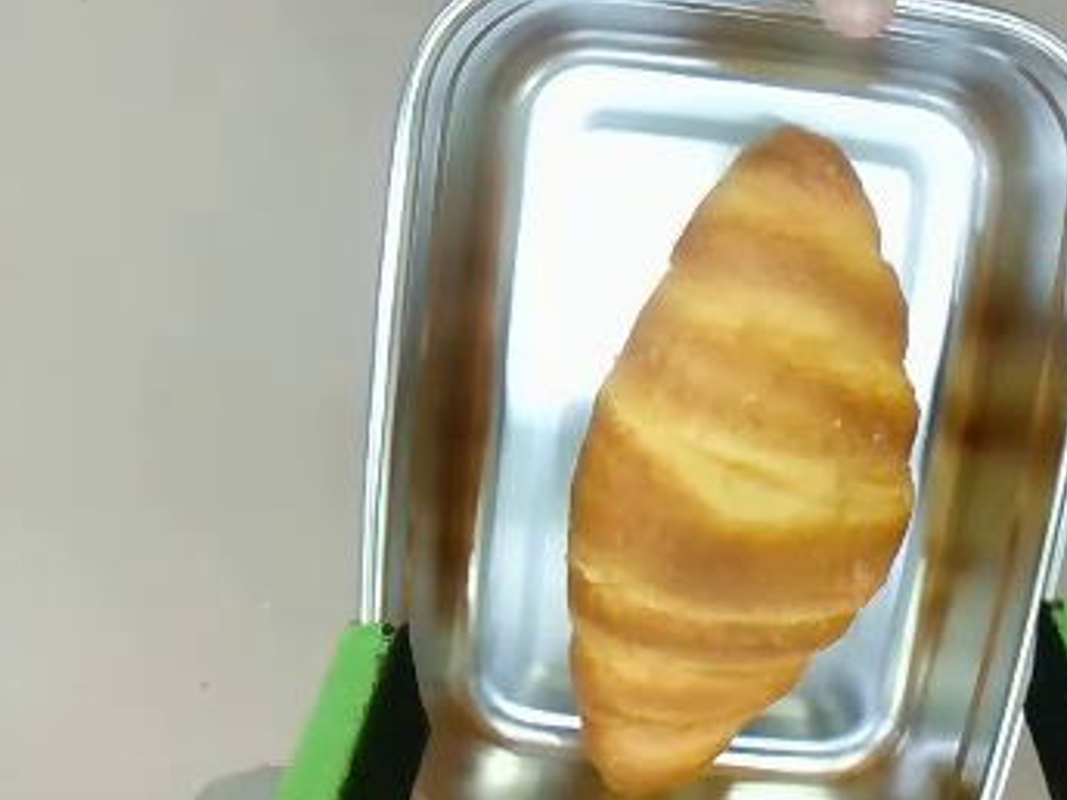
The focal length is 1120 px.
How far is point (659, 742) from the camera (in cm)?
23.1
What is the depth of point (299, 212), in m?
0.243
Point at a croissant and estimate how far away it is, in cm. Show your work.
Location: (745, 454)
Opposite edges: (587, 428), (910, 519)
Apparent size = sqrt((910 - 587)^2 + (519 - 428)^2) = 336 px
True size: about 6.6 cm
Depth = focal length * true size / apparent size = 1120 * 6.6 / 336 = 22.0 cm
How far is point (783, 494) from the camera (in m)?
0.204
